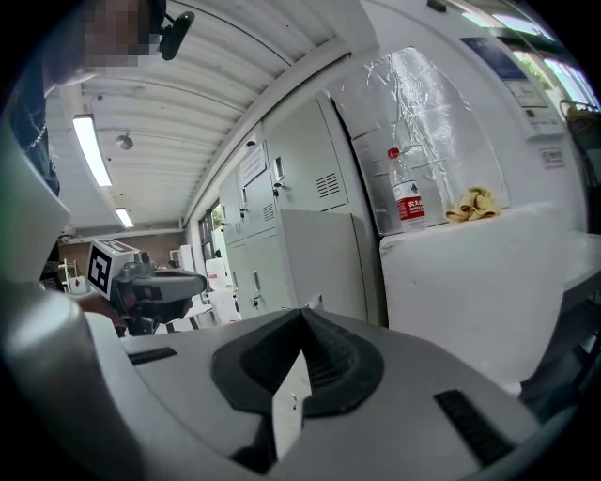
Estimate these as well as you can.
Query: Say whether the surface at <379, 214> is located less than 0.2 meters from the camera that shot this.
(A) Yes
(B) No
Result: (B) No
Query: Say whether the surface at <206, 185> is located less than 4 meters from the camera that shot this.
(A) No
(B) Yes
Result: (B) Yes
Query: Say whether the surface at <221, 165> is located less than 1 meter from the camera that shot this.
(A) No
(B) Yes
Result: (A) No
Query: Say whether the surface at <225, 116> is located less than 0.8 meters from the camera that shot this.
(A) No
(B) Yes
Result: (A) No
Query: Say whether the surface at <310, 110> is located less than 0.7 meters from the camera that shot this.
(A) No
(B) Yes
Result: (B) Yes
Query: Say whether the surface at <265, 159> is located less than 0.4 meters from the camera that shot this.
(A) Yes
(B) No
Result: (B) No
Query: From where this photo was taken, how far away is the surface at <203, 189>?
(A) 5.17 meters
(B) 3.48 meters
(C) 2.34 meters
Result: (C) 2.34 meters
